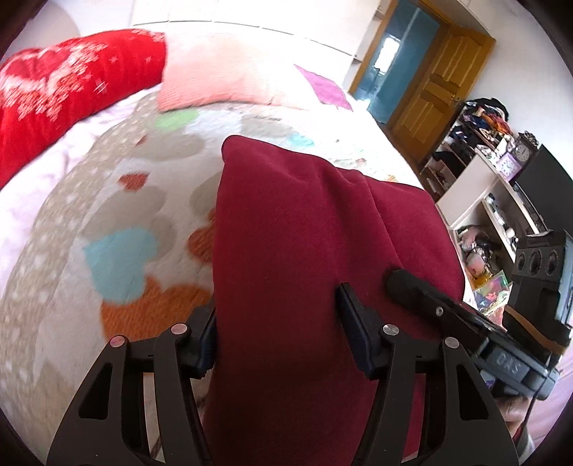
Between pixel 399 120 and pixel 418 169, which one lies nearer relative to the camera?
pixel 418 169

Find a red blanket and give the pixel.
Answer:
(61, 100)

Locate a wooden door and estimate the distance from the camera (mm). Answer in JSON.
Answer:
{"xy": [441, 86], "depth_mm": 1704}

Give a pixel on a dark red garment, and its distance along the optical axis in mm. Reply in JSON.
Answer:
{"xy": [304, 244], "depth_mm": 123}

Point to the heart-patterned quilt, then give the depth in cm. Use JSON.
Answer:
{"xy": [118, 222], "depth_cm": 20.0}

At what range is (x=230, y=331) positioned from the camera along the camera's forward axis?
3.38 inches

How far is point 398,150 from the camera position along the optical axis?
2320 mm

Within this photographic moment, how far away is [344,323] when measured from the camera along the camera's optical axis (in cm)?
9.7

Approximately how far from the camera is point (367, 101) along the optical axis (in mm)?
2656

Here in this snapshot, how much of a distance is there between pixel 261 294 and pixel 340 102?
791 mm

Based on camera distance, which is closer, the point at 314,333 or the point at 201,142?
the point at 314,333

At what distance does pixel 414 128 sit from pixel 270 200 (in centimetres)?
302.1

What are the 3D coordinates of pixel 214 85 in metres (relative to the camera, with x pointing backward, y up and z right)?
(-0.371, 0.314, -0.144)

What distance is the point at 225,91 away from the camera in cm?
39.4

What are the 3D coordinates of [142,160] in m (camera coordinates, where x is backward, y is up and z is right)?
(-0.269, 0.111, -0.211)

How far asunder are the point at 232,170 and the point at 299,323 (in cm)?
10.8

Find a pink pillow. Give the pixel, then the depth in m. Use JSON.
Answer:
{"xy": [222, 82], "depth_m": 0.376}

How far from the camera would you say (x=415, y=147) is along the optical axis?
7.347 ft

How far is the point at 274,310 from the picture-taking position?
96 millimetres

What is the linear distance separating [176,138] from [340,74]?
2011 millimetres

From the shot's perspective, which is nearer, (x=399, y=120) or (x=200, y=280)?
(x=200, y=280)

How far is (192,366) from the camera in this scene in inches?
2.39
